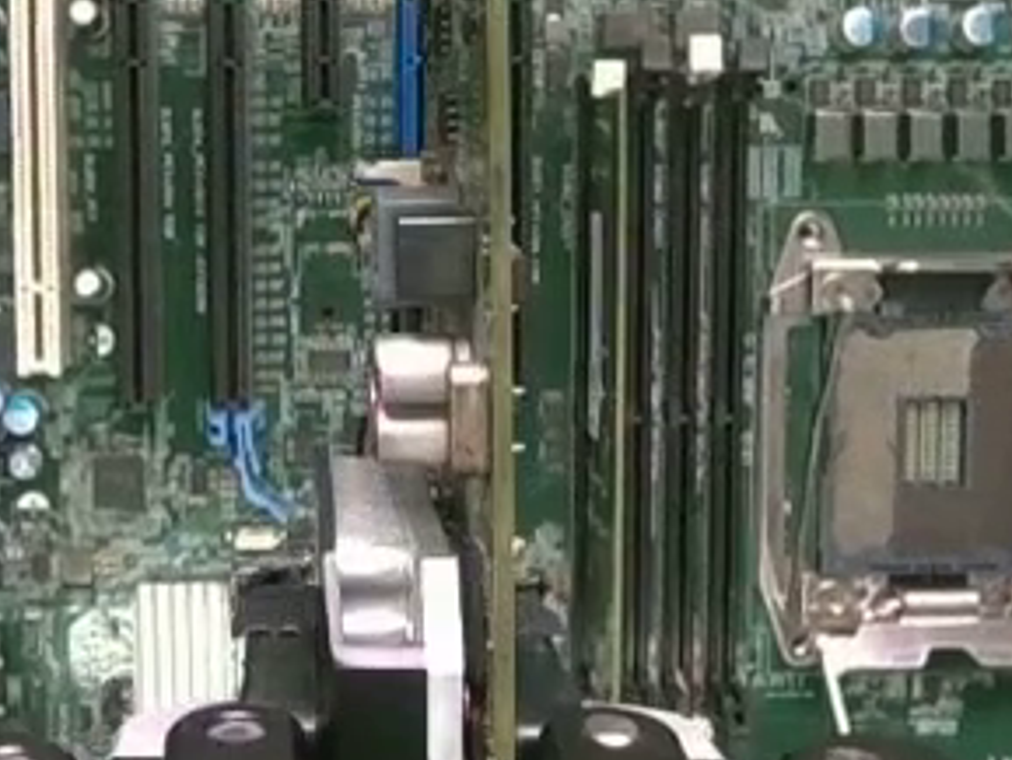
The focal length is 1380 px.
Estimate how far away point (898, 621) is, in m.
0.304
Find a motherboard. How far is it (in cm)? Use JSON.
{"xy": [912, 71], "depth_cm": 30.4}
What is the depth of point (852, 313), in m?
0.305
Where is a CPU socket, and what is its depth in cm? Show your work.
Location: (926, 383)
Endpoints: (931, 257), (931, 653)
Size in pixels = 653 - 257 = 396 px
Actual size ≈ 8.7 cm
Depth = focal length × actual size / size in pixels = 1380 × 8.7 / 396 = 30.3 cm
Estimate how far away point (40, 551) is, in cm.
31.1
